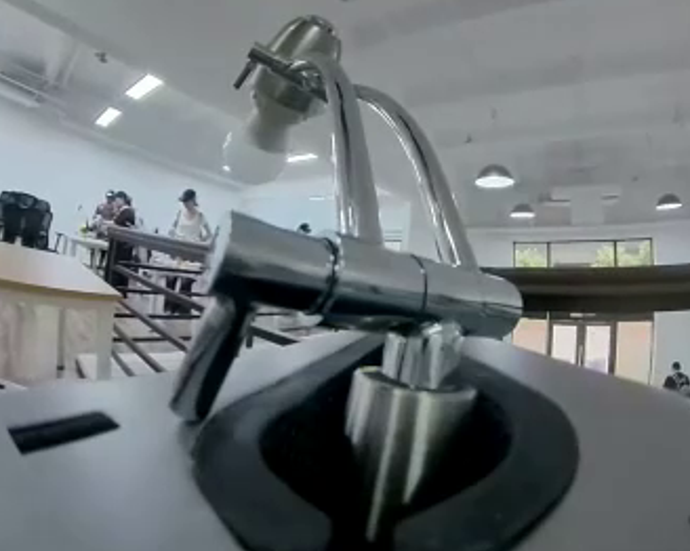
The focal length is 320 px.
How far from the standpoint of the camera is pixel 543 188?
5.56m

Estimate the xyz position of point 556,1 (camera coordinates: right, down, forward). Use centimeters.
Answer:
(212.5, -264.4, 193.0)

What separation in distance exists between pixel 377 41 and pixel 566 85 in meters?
2.69

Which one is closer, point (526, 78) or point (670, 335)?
point (526, 78)

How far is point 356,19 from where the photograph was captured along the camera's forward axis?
283.0 centimetres

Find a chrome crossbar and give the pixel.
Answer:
(354, 276)

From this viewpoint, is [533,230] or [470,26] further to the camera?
[533,230]

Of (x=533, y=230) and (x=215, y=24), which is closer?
(x=215, y=24)

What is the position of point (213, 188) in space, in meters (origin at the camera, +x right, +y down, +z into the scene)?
(-2.997, -1.812, 6.839)

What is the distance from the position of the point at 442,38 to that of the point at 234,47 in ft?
7.94

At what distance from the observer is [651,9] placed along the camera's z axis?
1555 millimetres

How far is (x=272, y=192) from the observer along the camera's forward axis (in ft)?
21.61

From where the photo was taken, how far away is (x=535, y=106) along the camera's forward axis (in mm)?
3740

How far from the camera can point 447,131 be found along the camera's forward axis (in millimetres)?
5005

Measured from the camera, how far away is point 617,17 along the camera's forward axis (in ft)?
6.08

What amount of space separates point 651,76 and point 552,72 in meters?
1.42

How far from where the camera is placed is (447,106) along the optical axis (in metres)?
4.24

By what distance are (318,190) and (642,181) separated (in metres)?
6.61
